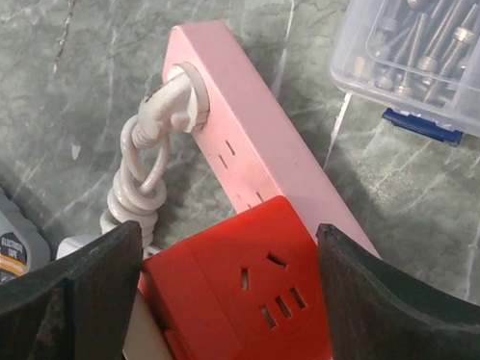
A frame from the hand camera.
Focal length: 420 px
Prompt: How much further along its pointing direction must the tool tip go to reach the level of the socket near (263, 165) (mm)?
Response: Roughly 35mm.

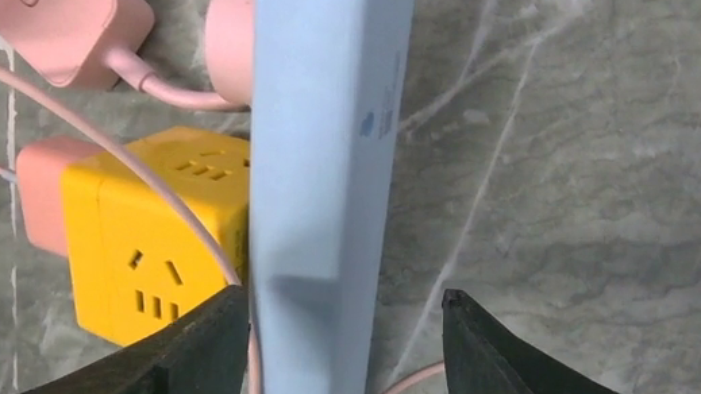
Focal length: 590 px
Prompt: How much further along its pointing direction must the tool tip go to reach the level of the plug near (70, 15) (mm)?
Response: Roughly 113mm.

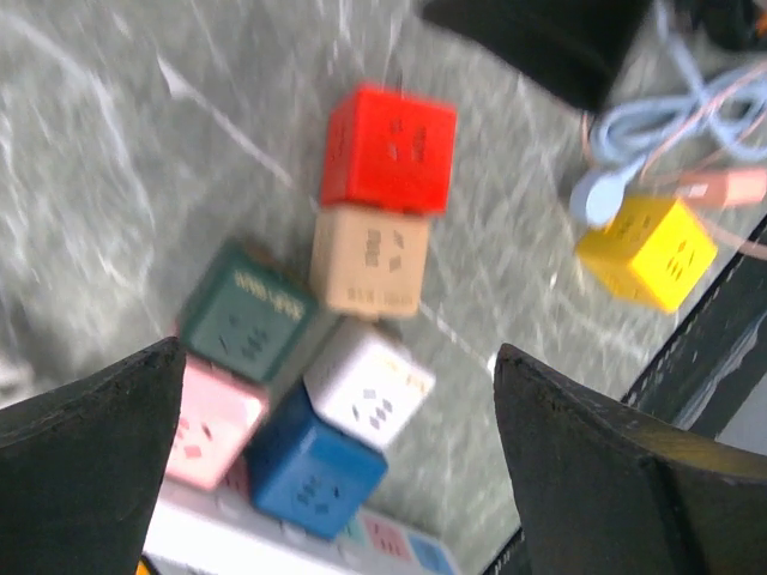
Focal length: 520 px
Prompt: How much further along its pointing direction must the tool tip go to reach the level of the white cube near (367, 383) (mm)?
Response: Roughly 66mm.

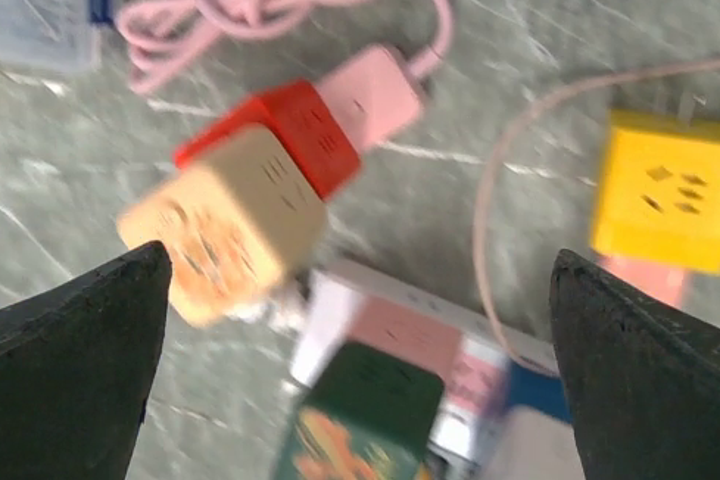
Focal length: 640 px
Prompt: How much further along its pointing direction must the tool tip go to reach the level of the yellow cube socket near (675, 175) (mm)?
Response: Roughly 96mm.

